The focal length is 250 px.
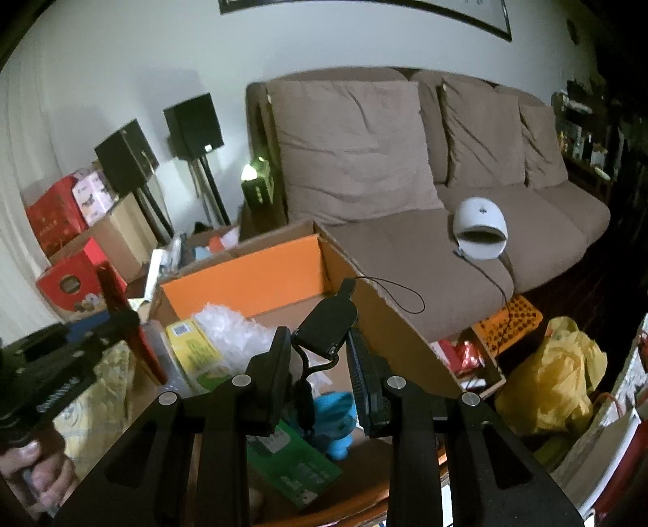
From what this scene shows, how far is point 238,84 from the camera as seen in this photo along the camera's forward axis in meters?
0.765

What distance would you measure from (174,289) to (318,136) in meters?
0.619

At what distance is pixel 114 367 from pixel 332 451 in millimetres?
337

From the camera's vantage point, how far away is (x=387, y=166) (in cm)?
73.8

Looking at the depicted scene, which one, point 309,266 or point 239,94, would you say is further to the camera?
point 239,94

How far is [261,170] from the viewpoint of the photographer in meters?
0.549

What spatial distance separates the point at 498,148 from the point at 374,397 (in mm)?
1202

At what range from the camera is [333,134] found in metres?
0.696

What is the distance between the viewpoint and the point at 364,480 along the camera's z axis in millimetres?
161

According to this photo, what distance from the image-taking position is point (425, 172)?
78.4 cm

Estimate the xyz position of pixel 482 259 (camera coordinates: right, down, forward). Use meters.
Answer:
(0.447, -0.028, 0.574)

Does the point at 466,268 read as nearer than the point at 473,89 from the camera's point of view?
Yes

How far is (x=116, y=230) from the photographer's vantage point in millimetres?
610

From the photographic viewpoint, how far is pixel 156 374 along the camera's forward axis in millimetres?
172

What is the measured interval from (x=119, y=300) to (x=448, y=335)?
620 mm

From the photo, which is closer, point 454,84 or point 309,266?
point 309,266

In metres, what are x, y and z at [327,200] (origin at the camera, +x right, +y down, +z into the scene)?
(0.030, -0.207, 0.726)
